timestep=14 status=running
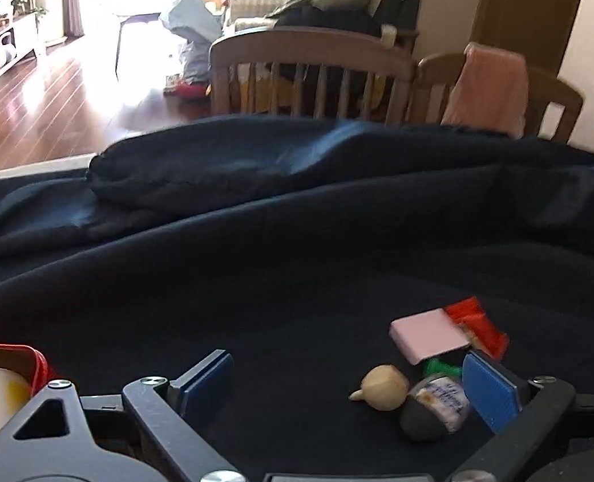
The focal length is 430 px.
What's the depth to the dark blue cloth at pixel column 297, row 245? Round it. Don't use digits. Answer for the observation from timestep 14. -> thirteen inches
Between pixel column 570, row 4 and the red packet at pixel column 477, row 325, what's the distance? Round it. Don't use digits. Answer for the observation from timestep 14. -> ninety-six inches
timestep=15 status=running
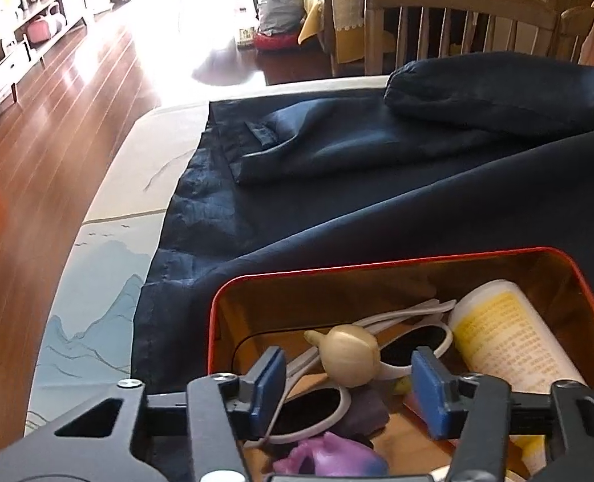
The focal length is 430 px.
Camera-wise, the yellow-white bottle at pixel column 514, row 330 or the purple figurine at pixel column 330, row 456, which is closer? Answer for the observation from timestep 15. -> the purple figurine
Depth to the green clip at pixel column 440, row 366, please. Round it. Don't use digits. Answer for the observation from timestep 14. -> ten inches
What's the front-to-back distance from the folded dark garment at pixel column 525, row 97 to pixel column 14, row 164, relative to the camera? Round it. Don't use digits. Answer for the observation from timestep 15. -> fifty-eight inches
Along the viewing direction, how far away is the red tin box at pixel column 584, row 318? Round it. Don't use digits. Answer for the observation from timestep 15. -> seven inches
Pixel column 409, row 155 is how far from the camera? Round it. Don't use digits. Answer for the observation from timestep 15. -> thirteen inches
